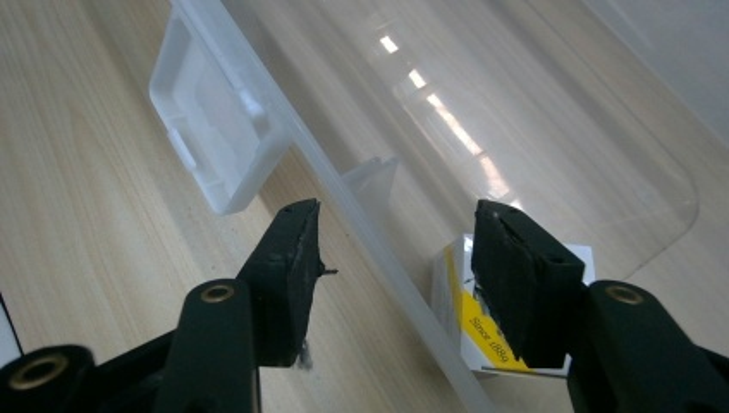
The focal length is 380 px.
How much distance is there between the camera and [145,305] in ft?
0.61

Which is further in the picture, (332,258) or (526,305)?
(332,258)

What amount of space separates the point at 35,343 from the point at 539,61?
31.0 cm

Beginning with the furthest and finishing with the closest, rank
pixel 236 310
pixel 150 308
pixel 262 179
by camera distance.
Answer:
pixel 150 308 > pixel 262 179 > pixel 236 310

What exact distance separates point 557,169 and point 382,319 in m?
0.13

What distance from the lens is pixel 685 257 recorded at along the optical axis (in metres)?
0.20

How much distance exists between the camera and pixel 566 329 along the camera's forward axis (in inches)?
2.84

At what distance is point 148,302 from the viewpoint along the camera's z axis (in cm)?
18.6

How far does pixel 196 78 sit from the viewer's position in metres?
0.14

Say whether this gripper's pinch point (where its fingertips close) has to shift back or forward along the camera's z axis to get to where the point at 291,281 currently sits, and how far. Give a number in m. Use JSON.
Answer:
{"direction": "back", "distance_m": 0.039}

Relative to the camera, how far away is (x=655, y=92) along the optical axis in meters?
0.22

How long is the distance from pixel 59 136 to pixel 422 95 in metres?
0.21

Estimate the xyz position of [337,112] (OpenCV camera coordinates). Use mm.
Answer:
(-15, -54, 215)

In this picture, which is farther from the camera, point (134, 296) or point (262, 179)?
point (134, 296)

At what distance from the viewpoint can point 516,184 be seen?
20.5 centimetres

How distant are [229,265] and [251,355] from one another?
5.79 inches

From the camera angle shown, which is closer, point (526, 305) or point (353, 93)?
point (526, 305)

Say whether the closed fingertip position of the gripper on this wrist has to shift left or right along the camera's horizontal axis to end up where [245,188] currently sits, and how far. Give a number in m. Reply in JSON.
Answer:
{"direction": "left", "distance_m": 0.050}

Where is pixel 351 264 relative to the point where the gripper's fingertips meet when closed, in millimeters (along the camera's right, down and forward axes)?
(-15, 23, 80)

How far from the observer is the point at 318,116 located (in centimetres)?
21.4

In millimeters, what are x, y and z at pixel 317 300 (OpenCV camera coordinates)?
(-23, 47, 188)

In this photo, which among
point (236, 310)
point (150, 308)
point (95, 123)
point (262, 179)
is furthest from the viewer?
point (95, 123)

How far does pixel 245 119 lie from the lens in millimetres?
108

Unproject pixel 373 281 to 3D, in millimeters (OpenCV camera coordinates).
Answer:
(5, 38, 190)

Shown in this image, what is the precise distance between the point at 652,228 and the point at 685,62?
4.37 inches

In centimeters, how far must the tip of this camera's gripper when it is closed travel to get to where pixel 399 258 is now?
8.4

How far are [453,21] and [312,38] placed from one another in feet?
0.29
